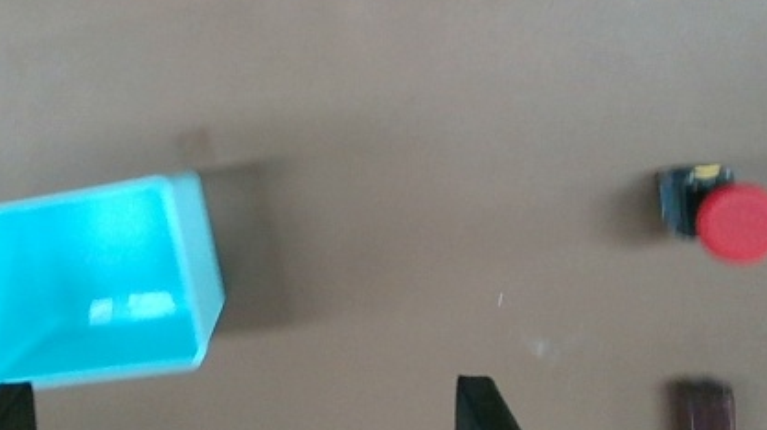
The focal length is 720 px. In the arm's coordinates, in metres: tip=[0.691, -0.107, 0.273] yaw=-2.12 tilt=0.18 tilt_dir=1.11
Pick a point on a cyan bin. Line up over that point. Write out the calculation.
Cyan bin: pixel (78, 287)
Going straight down, the gripper lands at: (359, 179)
Offset right in the image: about -0.191 m
Offset up in the image: about -0.077 m
Image right, in the arm's axes = (cos(yaw), sin(yaw)) = (cos(-2.12), sin(-2.12)) = (-0.522, -0.853)
Image up, in the arm's axes = (-sin(yaw), cos(yaw)) = (0.853, -0.522)
Move = offset right * image right + offset up * image up = -0.191 * (-0.522, -0.853) + (-0.077) * (0.853, -0.522) = (0.034, 0.203) m
New position = tip + move = (0.691, -0.107) + (0.034, 0.203) = (0.725, 0.096) m
Length of the move = sqrt(0.034^2 + 0.203^2) = 0.206 m
Lined up before the move (within 0.02 m)? 0.206 >= 0.02, so no
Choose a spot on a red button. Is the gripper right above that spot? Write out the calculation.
Red button: pixel (729, 219)
Going straight down, the gripper lands at: (359, 179)
Offset right in the image: about 0.186 m
Offset up in the image: about -0.005 m
Image right, in the arm's axes = (cos(yaw), sin(yaw)) = (cos(-2.12), sin(-2.12)) = (-0.522, -0.853)
Image up, in the arm's axes = (-sin(yaw), cos(yaw)) = (0.853, -0.522)
Move = offset right * image right + offset up * image up = 0.186 * (-0.522, -0.853) + (-0.005) * (0.853, -0.522) = (-0.101, -0.156) m
New position = tip + move = (0.691, -0.107) + (-0.101, -0.156) = (0.590, -0.263) m
Length of the move = sqrt((-0.101)^2 + (-0.156)^2) = 0.186 m
Lined up (within 0.02 m)? 0.186 >= 0.02, so no
